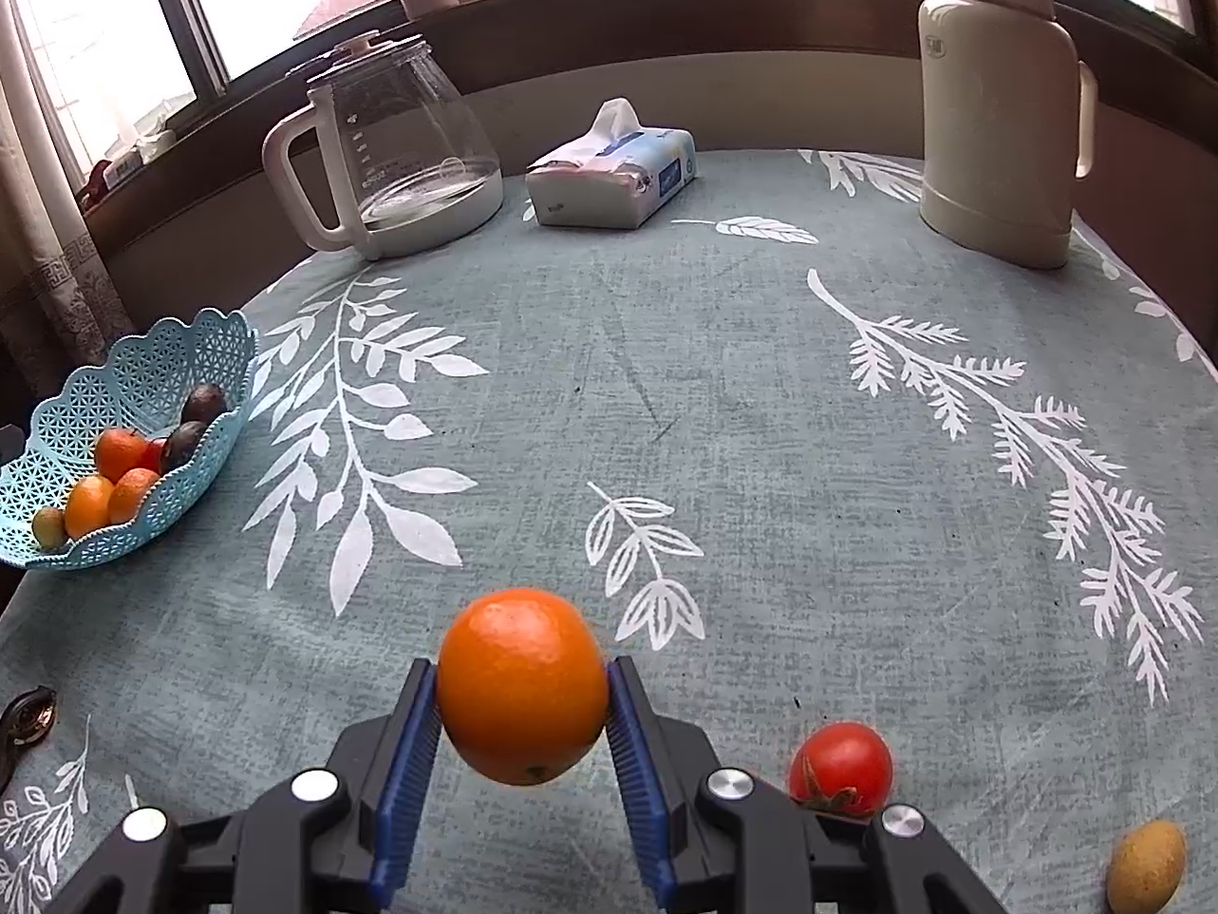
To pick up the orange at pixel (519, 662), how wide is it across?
3.2 cm.

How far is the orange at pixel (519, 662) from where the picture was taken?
10.4 cm.

